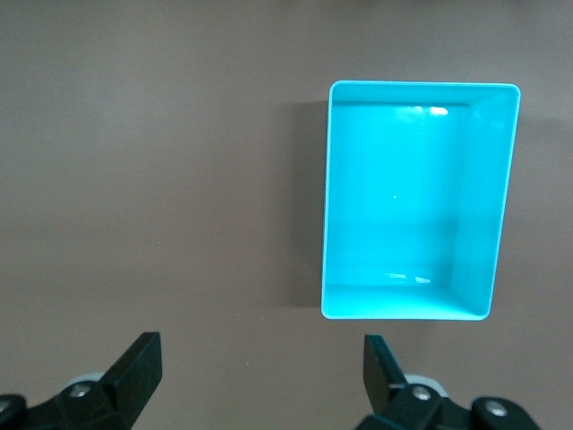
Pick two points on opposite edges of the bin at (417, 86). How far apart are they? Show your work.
Actual size: about 25.0 cm
Edge pixels: (325, 198), (505, 204)
Size in the image = sqrt((505 - 325)^2 + (204 - 198)^2) = 180 px
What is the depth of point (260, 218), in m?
0.56
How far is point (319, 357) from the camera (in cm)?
61.1
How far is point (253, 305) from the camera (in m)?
0.59
